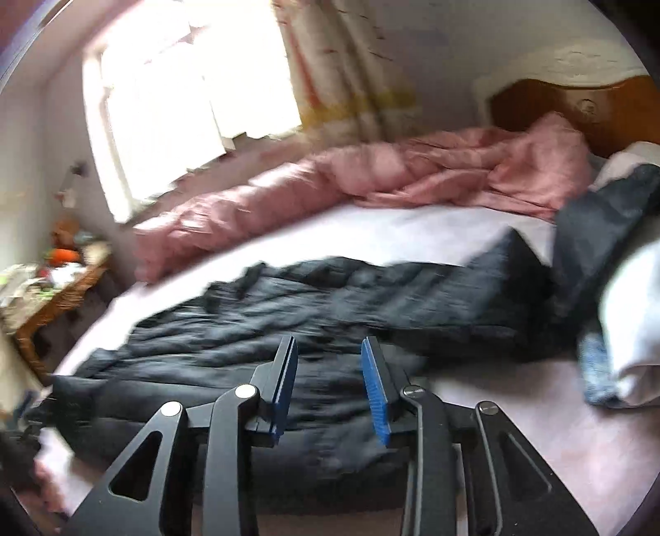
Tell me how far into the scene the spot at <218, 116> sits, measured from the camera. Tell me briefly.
43.9 inches.
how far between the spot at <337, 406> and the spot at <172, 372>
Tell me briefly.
About 9.4 inches apart.
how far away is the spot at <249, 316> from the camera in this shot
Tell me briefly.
Roughly 14.3 inches from the viewpoint.
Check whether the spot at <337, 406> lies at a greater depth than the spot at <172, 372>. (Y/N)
N
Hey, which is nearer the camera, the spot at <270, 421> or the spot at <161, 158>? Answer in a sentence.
I'd say the spot at <270, 421>.
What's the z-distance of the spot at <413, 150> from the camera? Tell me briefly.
26.5 inches.
